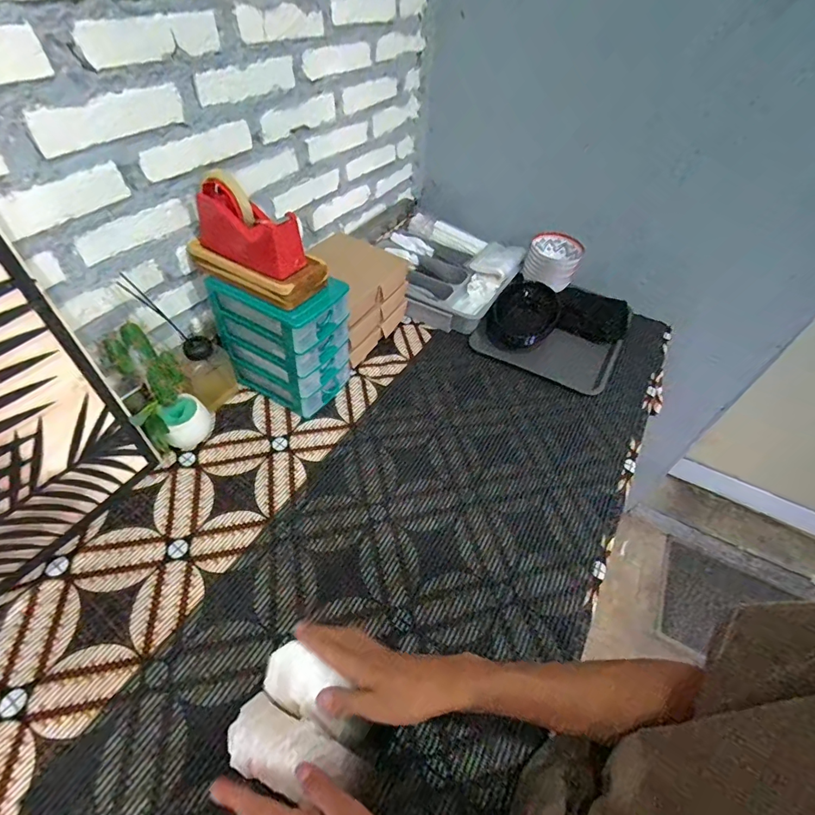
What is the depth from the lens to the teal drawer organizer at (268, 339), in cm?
75.2
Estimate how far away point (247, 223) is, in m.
0.592
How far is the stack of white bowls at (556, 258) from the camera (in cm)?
103.0
